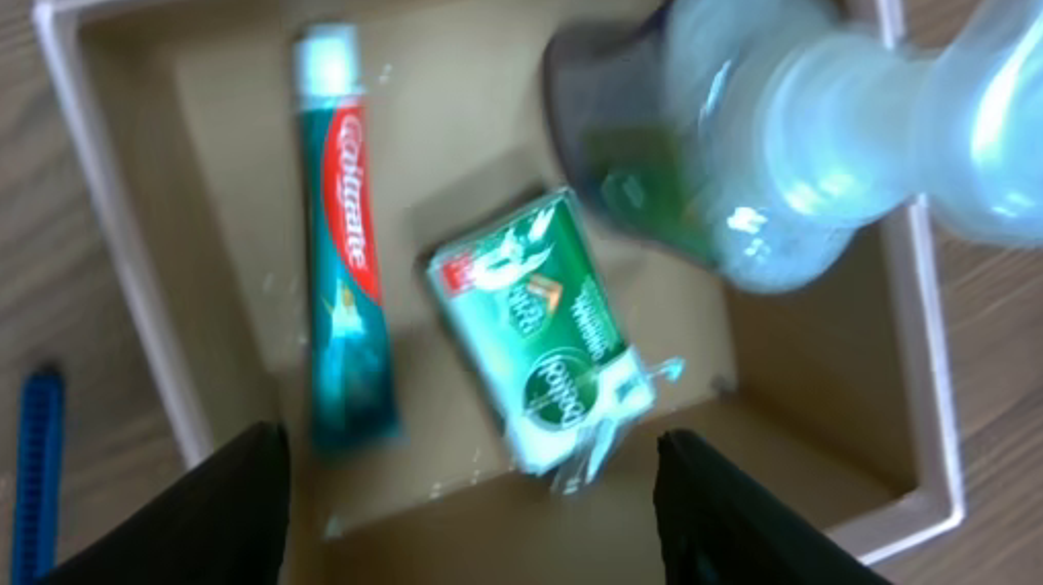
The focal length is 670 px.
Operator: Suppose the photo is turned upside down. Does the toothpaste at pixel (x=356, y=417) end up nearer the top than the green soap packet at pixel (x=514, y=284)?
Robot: Yes.
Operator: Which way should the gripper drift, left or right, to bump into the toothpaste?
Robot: Left.
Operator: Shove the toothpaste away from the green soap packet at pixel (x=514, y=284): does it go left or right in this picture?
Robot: Left.
